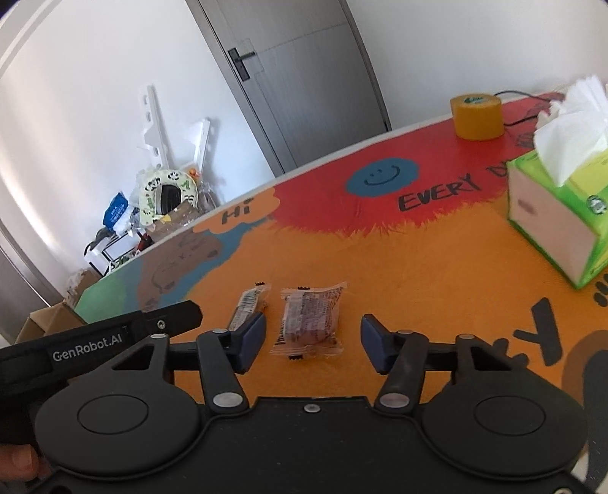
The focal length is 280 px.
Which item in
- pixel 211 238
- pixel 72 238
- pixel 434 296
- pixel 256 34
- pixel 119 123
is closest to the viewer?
pixel 434 296

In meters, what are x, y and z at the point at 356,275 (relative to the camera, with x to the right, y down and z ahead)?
(0.036, 0.020, 0.232)

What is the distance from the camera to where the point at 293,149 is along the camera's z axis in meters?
1.772

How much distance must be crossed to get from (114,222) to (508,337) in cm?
217.2

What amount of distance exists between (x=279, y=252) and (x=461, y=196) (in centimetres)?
19.6

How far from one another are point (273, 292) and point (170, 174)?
1.427 metres

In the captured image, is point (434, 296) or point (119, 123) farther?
point (119, 123)

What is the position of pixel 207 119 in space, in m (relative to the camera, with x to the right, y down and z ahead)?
(-0.615, -0.774, 1.467)

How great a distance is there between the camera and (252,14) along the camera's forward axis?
120.5 cm

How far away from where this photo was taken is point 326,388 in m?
0.168

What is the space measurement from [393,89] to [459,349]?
5.508 ft

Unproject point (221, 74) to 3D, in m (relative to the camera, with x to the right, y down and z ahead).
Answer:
(-0.540, -1.053, 1.396)

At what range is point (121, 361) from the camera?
0.223 ft

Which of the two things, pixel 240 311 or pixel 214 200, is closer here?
pixel 240 311

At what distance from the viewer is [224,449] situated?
41mm

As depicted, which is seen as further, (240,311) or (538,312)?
(240,311)

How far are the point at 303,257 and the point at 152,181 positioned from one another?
4.762 ft

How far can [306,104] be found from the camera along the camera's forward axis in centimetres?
160.6

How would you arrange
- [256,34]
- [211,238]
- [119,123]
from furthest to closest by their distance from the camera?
[119,123]
[256,34]
[211,238]

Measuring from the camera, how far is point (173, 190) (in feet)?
4.938

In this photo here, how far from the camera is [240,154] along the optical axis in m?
1.719

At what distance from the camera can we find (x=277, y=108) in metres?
1.593

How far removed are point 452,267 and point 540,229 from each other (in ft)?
0.255
